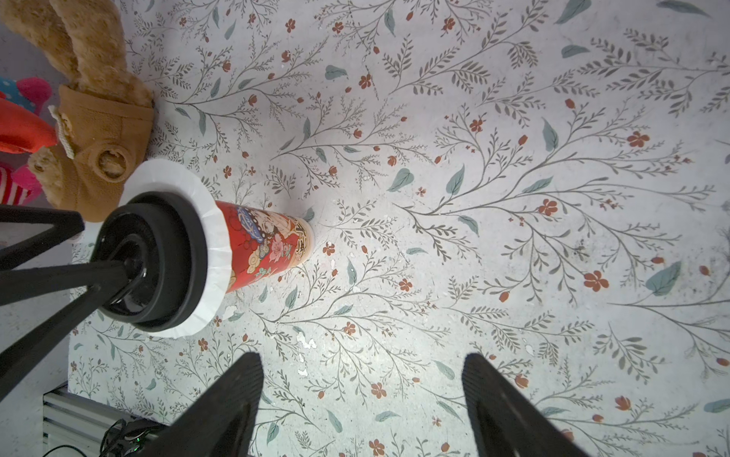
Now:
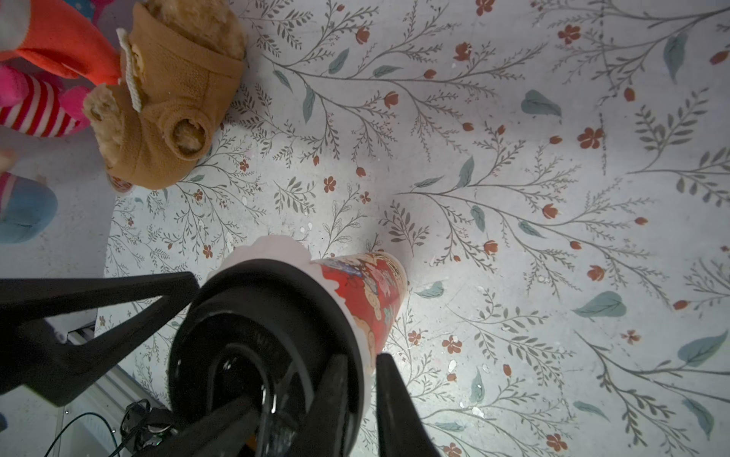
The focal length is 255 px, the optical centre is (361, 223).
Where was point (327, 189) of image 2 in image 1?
[227, 175]
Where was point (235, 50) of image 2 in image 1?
[142, 100]
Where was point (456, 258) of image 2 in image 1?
[316, 187]
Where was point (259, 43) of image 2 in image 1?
[162, 93]
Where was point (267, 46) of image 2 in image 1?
[168, 93]
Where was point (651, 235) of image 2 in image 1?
[411, 125]
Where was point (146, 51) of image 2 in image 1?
[71, 115]
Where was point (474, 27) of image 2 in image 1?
[288, 40]
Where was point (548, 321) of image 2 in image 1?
[377, 204]
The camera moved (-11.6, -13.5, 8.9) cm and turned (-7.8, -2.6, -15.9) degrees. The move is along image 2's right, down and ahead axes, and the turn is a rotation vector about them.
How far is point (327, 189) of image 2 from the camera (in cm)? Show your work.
In image 1: (227, 175)
Lens distortion: small
Corrected for the turn = (227, 175) rotated by (7.8, 2.6, 15.9) degrees = (259, 105)
Shift in y = 105 - 189 = -84 px
Pixels from centre = 105 - 223 = -118 px
Depth = (focal length * move down - pixels from centre * move ahead) / shift = (255 * (-13.5) - (-118) * 8.9) / (-84) = (-3442.5 - (-1050.2)) / (-84) = -2392.3 / (-84) = 28.5 cm
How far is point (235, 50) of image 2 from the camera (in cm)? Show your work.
In image 1: (142, 100)
Lens distortion: small, but non-square pixels can throw off triangulation
Estimated depth: about 30.1 cm
